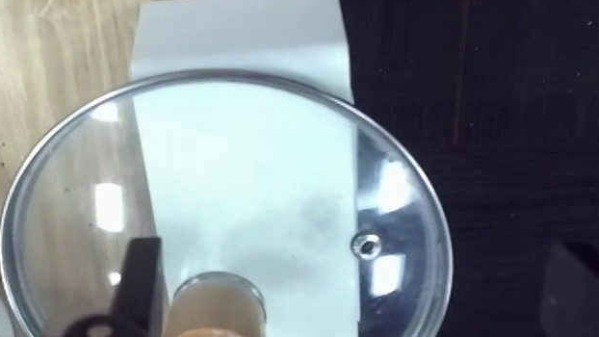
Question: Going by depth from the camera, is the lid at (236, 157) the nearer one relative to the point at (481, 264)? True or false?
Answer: true

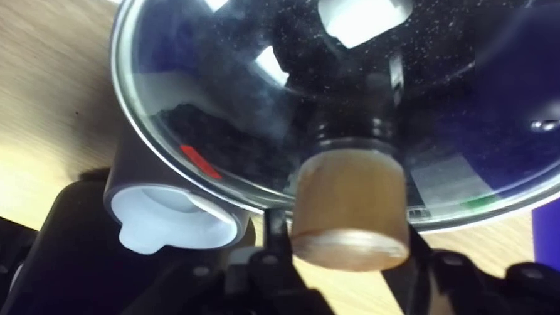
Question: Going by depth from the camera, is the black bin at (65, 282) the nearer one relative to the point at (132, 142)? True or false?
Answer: false

